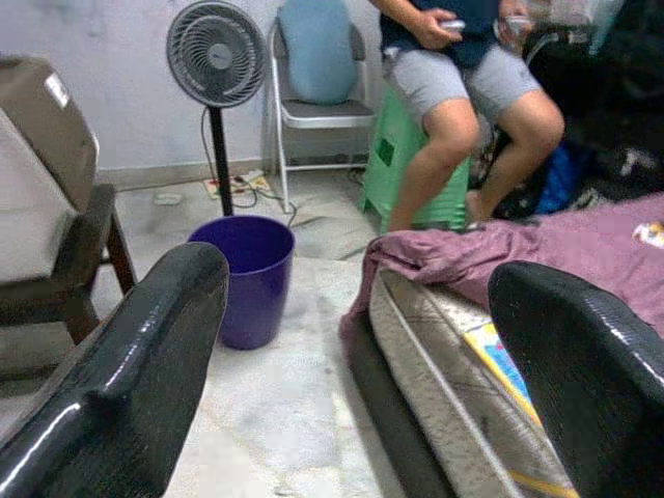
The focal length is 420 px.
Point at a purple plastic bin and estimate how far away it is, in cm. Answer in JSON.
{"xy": [256, 300], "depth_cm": 96.8}
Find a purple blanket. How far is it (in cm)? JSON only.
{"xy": [591, 244], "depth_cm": 85.7}
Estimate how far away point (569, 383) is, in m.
0.07
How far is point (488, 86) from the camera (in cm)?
121.2
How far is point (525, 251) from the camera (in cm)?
70.5
